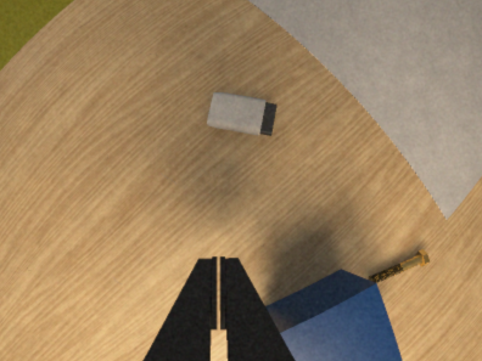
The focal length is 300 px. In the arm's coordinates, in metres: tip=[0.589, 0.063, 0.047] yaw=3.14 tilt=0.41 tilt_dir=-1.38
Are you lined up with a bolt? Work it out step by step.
Bolt: pixel (402, 266)
Going straight down, the gripper lands at: (223, 264)
Error right in the image ~ 0.109 m
Error up in the image ~ -0.004 m
Image right, in the arm's axes = (cos(yaw), sin(yaw)) = (cos(3.14), sin(3.14)) = (-1.000, 0.002)
Image up, in the arm's axes = (-sin(yaw), cos(yaw)) = (-0.002, -1.000)
Move = error right * image right + error up * image up = 0.109 * (-1.000, 0.002) + (-0.004) * (-0.002, -1.000) = (-0.109, 0.004) m
New position = tip + move = (0.589, 0.063) + (-0.109, 0.004) = (0.480, 0.067) m
Length of the move = sqrt((-0.109)**2 + 0.004**2) = 0.109 m
Lined up (within 0.02 m)? 0.109 >= 0.02, so no
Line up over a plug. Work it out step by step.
Plug: pixel (241, 113)
Going straight down, the gripper lands at: (223, 264)
Error right in the image ~ 0.012 m
Error up in the image ~ 0.087 m
Image right, in the arm's axes = (cos(yaw), sin(yaw)) = (cos(3.14), sin(3.14)) = (-1.000, 0.002)
Image up, in the arm's axes = (-sin(yaw), cos(yaw)) = (-0.002, -1.000)
Move = error right * image right + error up * image up = 0.012 * (-1.000, 0.002) + 0.087 * (-0.002, -1.000) = (-0.012, -0.087) m
New position = tip + move = (0.589, 0.063) + (-0.012, -0.087) = (0.577, -0.024) m
Length of the move = sqrt((-0.012)**2 + (-0.087)**2) = 0.088 m
Lined up before moving (within 0.02 m)? 0.088 >= 0.02, so no
